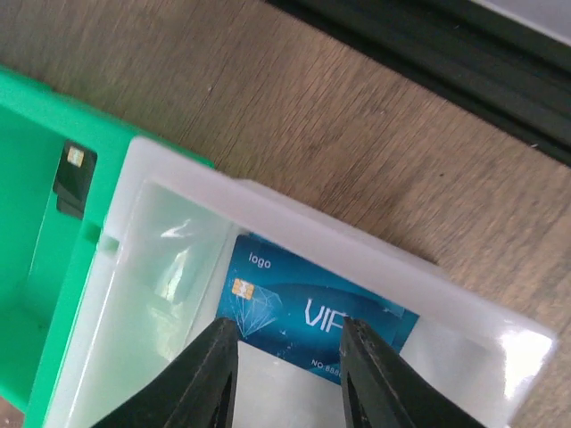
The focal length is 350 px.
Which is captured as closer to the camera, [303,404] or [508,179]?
[508,179]

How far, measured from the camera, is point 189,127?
0.614ft

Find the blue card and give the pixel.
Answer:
(294, 308)

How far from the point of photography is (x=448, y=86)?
16.4 centimetres

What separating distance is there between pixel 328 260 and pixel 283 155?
9.4 cm

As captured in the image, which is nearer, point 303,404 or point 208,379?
point 208,379

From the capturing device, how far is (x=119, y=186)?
105 millimetres

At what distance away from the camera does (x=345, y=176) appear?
165 millimetres

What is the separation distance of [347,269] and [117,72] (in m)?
0.18

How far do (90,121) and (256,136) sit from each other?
83 mm

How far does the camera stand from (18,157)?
187mm

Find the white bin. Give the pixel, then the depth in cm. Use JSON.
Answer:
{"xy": [303, 230], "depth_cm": 9.0}

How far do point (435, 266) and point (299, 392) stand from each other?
0.306 ft

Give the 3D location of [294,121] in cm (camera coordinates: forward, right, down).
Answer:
(17.0, 0.5, -4.5)

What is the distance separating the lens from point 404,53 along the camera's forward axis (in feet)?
0.55

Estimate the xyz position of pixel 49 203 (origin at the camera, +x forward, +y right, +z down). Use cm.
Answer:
(21.4, -14.5, -0.6)

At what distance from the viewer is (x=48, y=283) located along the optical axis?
221mm

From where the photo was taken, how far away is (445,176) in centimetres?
15.2

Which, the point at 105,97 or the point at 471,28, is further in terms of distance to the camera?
the point at 105,97
